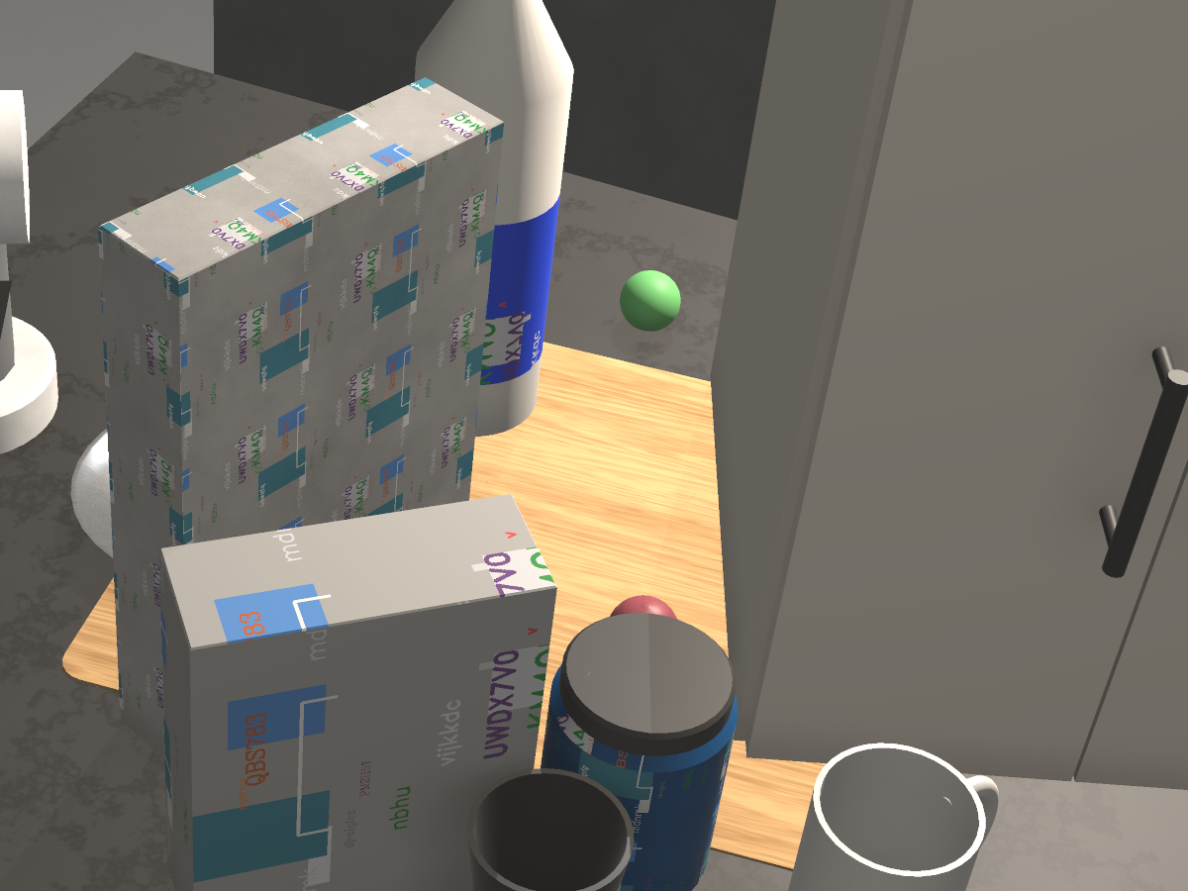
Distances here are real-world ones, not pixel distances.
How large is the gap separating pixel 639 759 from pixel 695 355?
0.477m

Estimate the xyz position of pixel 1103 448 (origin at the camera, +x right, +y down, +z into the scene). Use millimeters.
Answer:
(236, 2, 1017)

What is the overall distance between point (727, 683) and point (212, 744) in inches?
9.45

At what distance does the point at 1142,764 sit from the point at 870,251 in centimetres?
36.7

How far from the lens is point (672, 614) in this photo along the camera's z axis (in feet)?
3.886

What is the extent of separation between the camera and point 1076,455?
102.0 centimetres

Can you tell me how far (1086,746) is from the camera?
114.7cm

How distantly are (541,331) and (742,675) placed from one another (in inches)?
10.83

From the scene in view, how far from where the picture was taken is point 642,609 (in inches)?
46.30

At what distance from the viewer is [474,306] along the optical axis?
1.093 m

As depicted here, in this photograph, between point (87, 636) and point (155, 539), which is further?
point (87, 636)

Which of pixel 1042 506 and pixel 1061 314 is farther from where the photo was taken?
pixel 1042 506

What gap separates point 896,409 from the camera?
1.002m

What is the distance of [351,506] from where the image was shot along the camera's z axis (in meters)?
1.097

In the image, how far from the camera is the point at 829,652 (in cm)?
110.2

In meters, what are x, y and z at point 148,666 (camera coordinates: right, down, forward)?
(-0.219, 0.109, 1.080)

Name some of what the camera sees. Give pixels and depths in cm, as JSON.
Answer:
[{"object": "box", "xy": [294, 345], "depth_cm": 99.4}]
